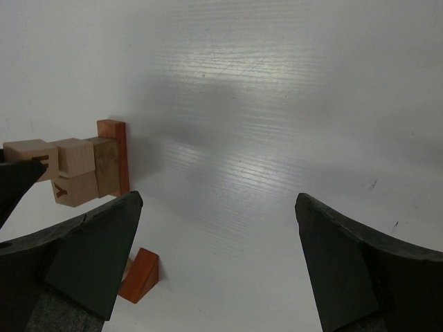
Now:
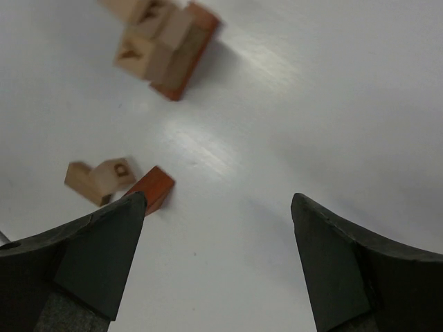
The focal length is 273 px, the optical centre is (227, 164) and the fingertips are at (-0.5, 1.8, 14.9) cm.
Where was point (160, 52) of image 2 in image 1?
[79, 180]
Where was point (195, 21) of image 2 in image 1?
[100, 135]
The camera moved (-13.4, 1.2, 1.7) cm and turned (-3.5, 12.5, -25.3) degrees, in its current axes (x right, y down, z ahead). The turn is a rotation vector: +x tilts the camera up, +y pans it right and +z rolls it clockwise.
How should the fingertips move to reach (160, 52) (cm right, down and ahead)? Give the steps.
Match in image 1: (79, 180)
Lens distortion: small
Without the rotation = (79, 180) rotated by (3.5, -12.5, 25.3) degrees = (4, 75)
Shift in x = 4 - 160 = -156 px
Pixels from centre = 4 - 227 = -223 px
Depth = (focal length · move right - pixels from centre · move ahead) / shift = (273 · (-13.4) - (-223) · 1.7) / (-156) = (-3658.2 - (-379.1)) / (-156) = -3279.1 / (-156) = 21.0 cm
Right of the camera = (x - centre x) · depth / focal length = (160 - 227) · 21.0 / 273 = -5.2 cm
Down from the camera = (y - centre y) · depth / focal length = (52 - 164) · 21.0 / 273 = -8.6 cm
From the fingertips = (right, down, depth) - fingertips = (-5.2, -8.6, 21.0) - (-0.5, 1.8, 14.9) = (-4.7, -10.4, 6.1) cm
Would closing now pinch that exact spot? no
